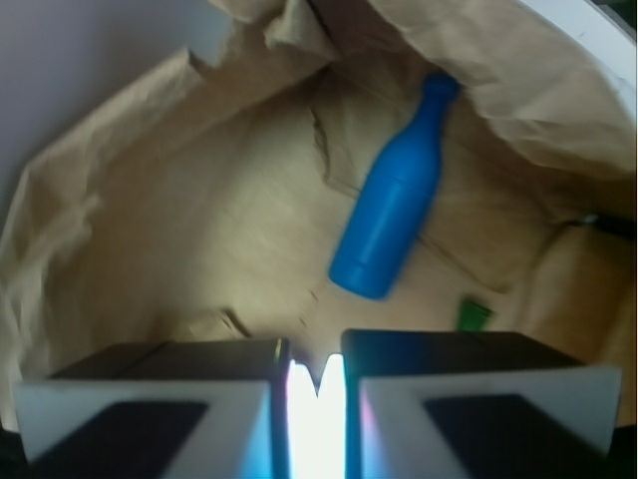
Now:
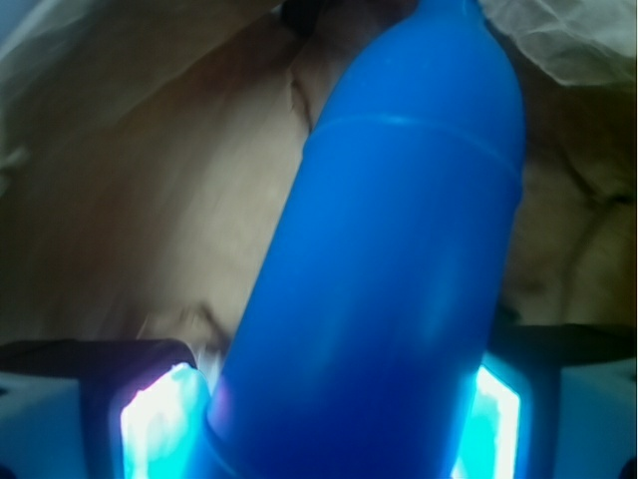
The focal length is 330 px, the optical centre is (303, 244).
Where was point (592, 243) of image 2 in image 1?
[548, 254]
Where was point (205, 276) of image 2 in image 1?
[229, 283]
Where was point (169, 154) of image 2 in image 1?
[198, 176]
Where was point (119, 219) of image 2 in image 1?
[153, 236]
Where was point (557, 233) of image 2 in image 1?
[522, 245]
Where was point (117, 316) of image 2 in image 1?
[147, 322]
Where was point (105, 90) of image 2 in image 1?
[161, 133]
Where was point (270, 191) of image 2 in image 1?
[288, 208]
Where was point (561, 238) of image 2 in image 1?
[525, 249]
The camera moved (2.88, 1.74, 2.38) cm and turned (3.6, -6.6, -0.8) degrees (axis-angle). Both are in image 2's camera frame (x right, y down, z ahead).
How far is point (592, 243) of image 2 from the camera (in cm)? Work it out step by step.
In image 1: (548, 254)
Lens distortion: too large to triangulate
Depth by eye: about 12.4 cm
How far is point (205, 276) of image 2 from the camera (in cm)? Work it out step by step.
In image 1: (229, 283)
Lens distortion: small
Corrected for the turn = (229, 283) rotated by (-3.6, 6.6, 0.8) degrees = (267, 303)
Disparity in x = 267 - 205 = 62 px
Pixels from centre = 267 - 303 = -36 px
Depth = (focal length * move right - pixels from centre * move ahead) / disparity = (330 * 2.88 - (-36) * 2.38) / 62 = (950.4 - (-85.68)) / 62 = 1036.08 / 62 = 16.7 cm
